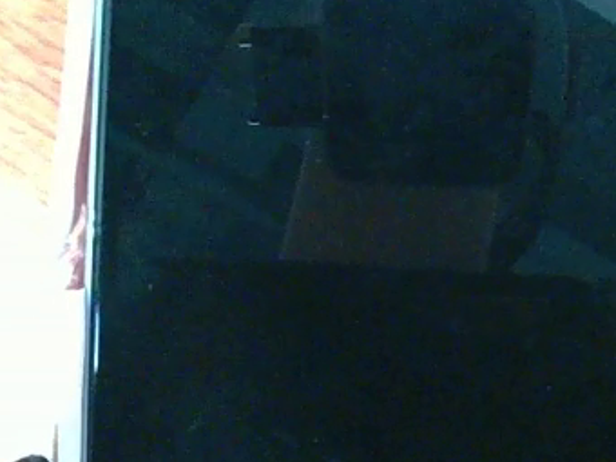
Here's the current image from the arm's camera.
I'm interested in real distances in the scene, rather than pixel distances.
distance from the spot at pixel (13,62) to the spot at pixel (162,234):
27 mm
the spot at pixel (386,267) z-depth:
82 mm
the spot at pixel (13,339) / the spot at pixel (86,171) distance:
27 mm
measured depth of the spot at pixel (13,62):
86 mm
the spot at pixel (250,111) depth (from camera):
80 mm
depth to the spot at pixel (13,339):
94 mm
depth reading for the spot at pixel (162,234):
83 mm
